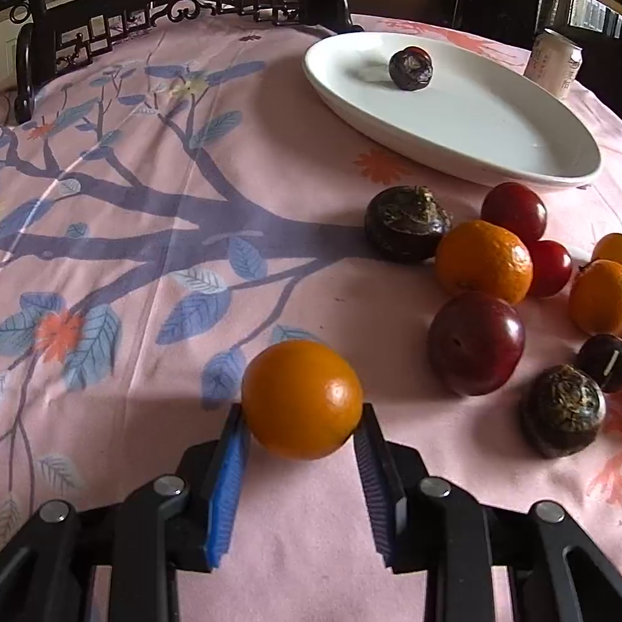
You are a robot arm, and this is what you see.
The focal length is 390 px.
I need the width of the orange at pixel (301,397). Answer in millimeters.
34
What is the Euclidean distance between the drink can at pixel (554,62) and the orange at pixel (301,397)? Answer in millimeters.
495
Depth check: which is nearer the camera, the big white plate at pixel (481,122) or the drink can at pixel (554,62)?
big white plate
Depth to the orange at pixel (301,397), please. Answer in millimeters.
100
